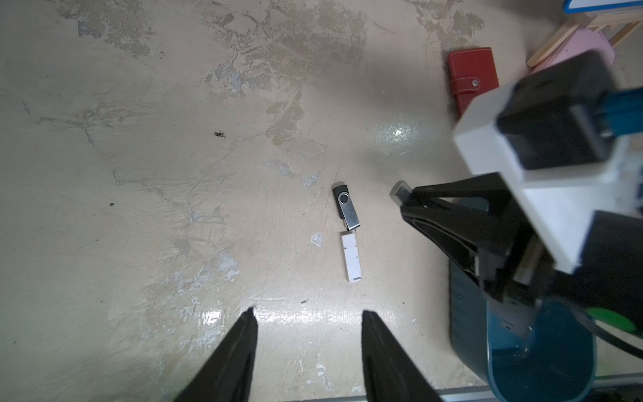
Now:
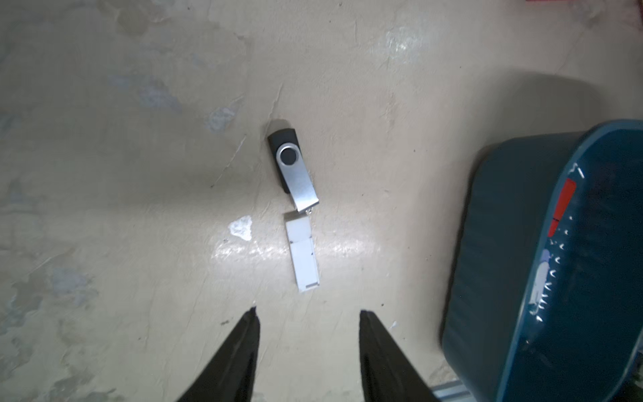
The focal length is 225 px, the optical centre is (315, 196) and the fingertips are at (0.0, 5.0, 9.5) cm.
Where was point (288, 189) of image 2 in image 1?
[343, 217]
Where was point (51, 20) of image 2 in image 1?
[247, 140]
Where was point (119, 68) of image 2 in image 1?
[270, 158]
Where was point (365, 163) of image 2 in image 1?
[384, 205]
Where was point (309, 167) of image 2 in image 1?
[354, 205]
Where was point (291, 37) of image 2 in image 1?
[344, 143]
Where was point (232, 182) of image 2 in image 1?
[313, 212]
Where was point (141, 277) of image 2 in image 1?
[262, 264]
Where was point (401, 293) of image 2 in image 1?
[415, 295]
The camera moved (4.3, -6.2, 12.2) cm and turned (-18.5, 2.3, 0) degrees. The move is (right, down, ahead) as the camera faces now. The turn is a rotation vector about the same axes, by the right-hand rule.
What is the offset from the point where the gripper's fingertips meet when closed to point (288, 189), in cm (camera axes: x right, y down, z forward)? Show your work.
In image 1: (343, 217)
Lens distortion: small
Corrected for the turn = (343, 217) rotated by (18.5, -2.3, 0) degrees = (334, 143)
Disparity in x = 334 - 288 = 46 px
Pixels from centre = 334 - 315 = 19 px
Depth = (focal length · move right - pixels from centre · move ahead) / disparity = (225 · 4.3 - 19 · 12.2) / 46 = (967.5 - 231.8) / 46 = 735.7 / 46 = 16.0 cm
Right of the camera = (x - centre x) · depth / focal length = (288 - 315) · 16.0 / 225 = -1.9 cm
Down from the camera = (y - centre y) · depth / focal length = (189 - 196) · 16.0 / 225 = -0.5 cm
From the fingertips = (right, down, depth) - fingertips = (-1.9, -0.5, 16.0) - (0.0, 5.0, 9.5) = (-1.9, -5.5, 6.5) cm
Between the fingers? no
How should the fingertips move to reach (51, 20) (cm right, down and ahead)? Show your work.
In image 1: (247, 140)
Lens distortion: small
Corrected for the turn = (247, 140) rotated by (18.5, -2.3, 0) degrees = (226, 51)
Disparity in x = 226 - 51 = 175 px
Pixels from centre = 226 - 315 = -89 px
Depth = (focal length · move right - pixels from centre · move ahead) / disparity = (225 · 4.3 - (-89) · 12.2) / 175 = (967.5 - (-1085.8)) / 175 = 2053.3 / 175 = 11.7 cm
Right of the camera ≈ -13.8 cm
Down from the camera ≈ -8.6 cm
From the fingertips = (right, down, depth) - fingertips = (-13.8, -8.6, 11.7) - (0.0, 5.0, 9.5) = (-13.8, -13.6, 2.2) cm
Between the fingers? no
